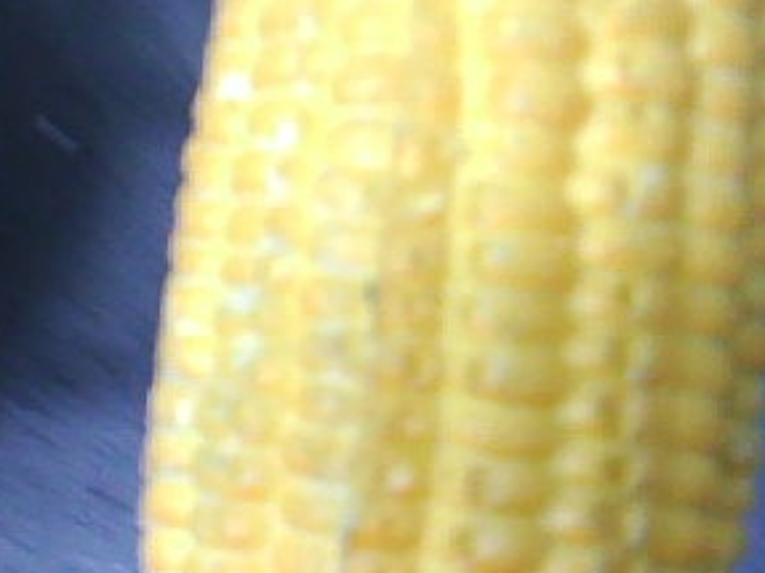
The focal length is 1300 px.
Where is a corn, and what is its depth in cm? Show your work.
Position in the image: (467, 342)
Edge pixels: (153, 415), (756, 459)
Span in pixels = √((756 - 153)² + (459 - 415)²) = 605 px
Actual span ≈ 4.1 cm
Depth = focal length · actual span / span in pixels = 1300 · 4.1 / 605 = 8.8 cm
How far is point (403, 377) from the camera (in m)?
0.08
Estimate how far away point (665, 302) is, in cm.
8.3
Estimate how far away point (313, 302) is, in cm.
8.3
